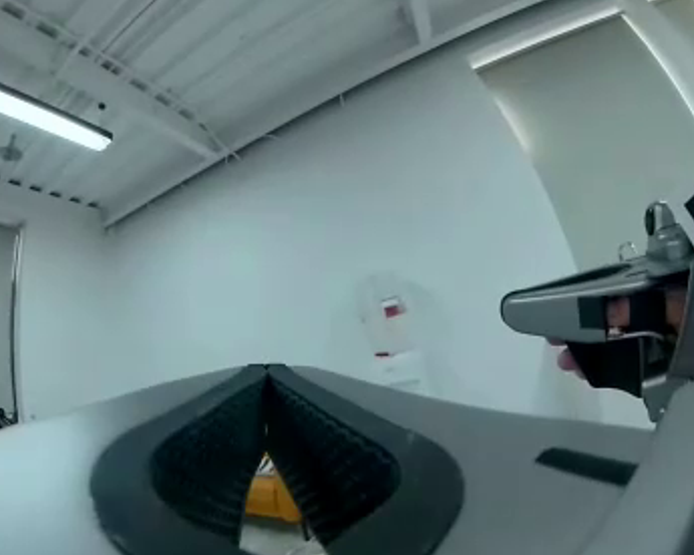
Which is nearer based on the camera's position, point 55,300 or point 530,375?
point 530,375

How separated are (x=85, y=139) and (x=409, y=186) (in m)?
2.164

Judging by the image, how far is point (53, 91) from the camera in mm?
1241

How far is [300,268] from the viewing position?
83.78 inches

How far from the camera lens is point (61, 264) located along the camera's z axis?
223.1cm

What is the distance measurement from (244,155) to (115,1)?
60.20 inches

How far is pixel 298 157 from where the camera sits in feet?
7.081

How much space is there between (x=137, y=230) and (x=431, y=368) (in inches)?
116.87

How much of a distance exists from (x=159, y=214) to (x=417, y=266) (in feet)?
7.965

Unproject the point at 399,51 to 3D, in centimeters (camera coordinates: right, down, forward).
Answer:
(43.9, -149.4, 175.7)

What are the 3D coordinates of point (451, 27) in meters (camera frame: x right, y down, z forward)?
(0.804, -1.593, 1.640)

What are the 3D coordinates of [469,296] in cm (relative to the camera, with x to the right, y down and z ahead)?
(71.0, 12.1, 181.5)

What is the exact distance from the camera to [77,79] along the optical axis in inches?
41.29

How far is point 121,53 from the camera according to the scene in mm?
1245

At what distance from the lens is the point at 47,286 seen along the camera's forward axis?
2.086 metres

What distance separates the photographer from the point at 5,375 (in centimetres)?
168.8

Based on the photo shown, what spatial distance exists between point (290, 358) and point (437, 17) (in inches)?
101.99

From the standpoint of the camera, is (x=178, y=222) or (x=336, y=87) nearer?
(x=336, y=87)

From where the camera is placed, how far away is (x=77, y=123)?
1.196 m

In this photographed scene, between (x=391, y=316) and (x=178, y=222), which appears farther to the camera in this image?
(x=178, y=222)

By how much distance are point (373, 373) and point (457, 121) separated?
1.603 meters
